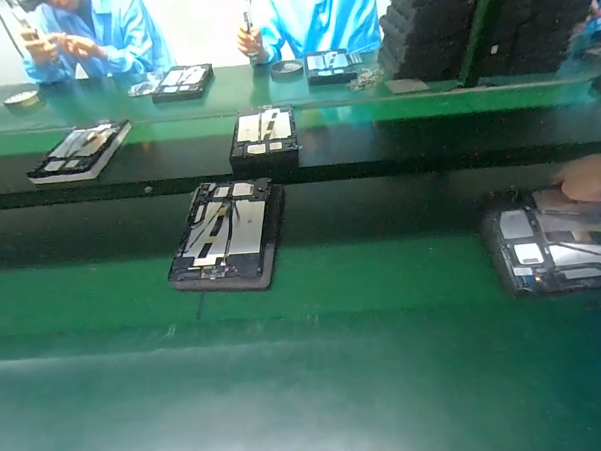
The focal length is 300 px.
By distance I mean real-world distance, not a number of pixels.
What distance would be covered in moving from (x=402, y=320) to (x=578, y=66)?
3.382 feet

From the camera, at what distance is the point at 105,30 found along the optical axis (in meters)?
1.120

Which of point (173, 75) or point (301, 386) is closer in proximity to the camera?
point (301, 386)

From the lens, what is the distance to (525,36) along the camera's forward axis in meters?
0.833

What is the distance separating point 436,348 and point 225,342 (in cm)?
26.9

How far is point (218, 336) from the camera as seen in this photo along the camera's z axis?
0.402m

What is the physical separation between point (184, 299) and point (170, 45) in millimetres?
1290

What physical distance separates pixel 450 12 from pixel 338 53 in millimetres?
370

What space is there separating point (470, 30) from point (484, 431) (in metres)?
0.900

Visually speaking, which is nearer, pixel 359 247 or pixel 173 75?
pixel 359 247

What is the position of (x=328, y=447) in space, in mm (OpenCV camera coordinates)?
(29, 234, 313)

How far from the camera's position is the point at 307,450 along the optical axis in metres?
0.315

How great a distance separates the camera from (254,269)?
1.539ft

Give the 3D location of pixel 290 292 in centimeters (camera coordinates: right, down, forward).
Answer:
(-1.5, 10.0, 44.7)

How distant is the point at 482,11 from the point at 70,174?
1083mm

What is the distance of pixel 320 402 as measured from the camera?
341mm

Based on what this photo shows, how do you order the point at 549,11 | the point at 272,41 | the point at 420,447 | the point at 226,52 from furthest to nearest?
the point at 226,52 > the point at 272,41 > the point at 549,11 > the point at 420,447

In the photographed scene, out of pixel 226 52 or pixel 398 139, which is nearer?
pixel 398 139

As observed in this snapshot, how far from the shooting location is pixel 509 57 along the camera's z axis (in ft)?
2.819

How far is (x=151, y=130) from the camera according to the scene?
0.944 meters

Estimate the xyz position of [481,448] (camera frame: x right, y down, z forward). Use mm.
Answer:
(187, 230, 308)

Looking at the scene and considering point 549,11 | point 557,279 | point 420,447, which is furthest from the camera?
point 549,11

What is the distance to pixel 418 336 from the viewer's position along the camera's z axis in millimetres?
381
